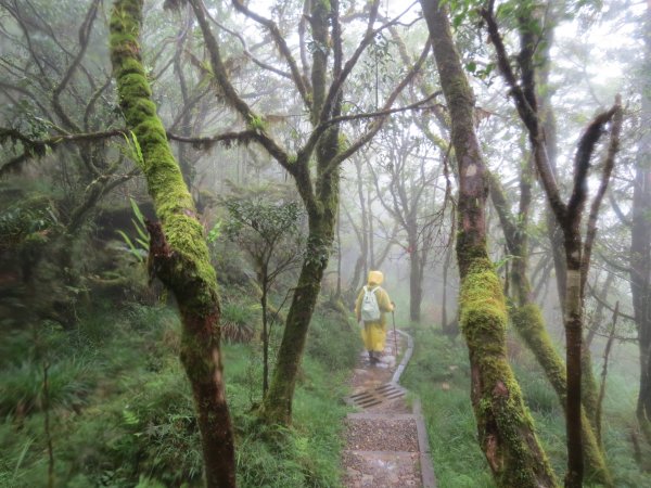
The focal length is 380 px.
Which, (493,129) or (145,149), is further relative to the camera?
(493,129)

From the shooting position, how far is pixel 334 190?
227 inches

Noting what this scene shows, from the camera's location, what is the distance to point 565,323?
1721mm

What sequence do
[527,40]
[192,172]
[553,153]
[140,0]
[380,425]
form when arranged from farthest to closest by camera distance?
1. [192,172]
2. [553,153]
3. [380,425]
4. [140,0]
5. [527,40]

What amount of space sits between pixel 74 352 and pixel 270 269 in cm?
684

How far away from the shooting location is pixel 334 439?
570cm

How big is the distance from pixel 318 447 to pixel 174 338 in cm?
321

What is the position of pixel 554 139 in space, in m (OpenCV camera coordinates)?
(4.51, -2.06, 7.52)

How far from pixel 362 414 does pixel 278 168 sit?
18.7 m

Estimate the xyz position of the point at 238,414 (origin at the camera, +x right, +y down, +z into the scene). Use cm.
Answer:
(-112, 219, 490)

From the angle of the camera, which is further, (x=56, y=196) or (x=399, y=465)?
(x=56, y=196)

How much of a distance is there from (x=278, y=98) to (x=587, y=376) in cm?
1483

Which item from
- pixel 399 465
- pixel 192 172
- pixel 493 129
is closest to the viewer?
pixel 399 465

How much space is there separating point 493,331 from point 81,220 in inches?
312

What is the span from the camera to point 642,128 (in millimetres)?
9062

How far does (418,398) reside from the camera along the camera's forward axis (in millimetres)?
7426

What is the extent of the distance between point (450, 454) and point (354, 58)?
5.63 metres

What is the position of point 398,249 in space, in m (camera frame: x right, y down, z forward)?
(6.51, 0.53, 34.00)

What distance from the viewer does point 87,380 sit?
521 cm

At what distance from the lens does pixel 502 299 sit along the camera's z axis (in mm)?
2434

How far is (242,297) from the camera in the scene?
33.5 feet

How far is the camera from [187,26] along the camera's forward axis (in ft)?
31.7

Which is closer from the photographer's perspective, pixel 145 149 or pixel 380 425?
pixel 145 149
